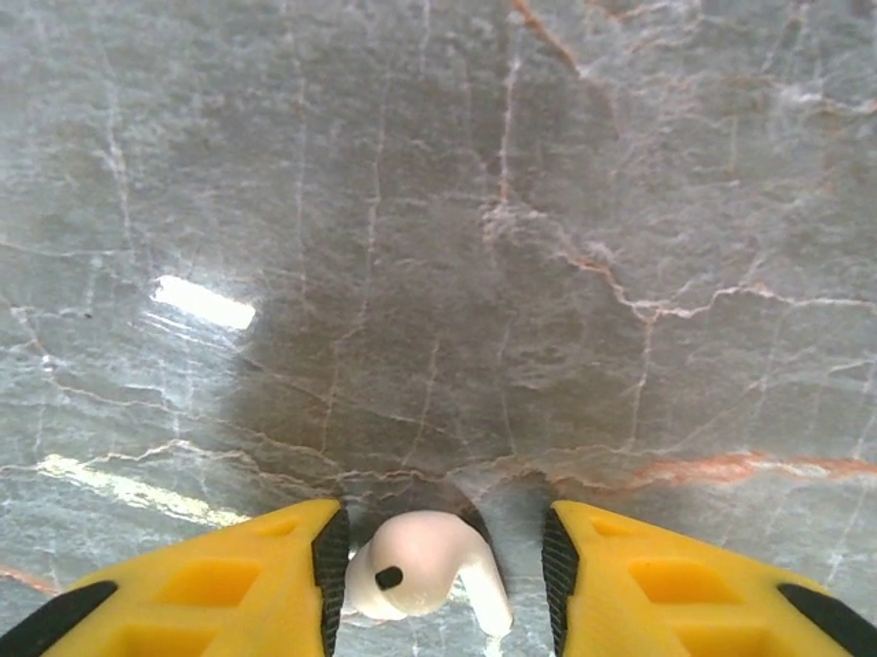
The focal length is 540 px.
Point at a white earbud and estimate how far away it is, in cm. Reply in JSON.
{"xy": [403, 574], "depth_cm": 8.0}
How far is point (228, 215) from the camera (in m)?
0.072
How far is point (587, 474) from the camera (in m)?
0.088
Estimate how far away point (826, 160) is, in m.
0.069
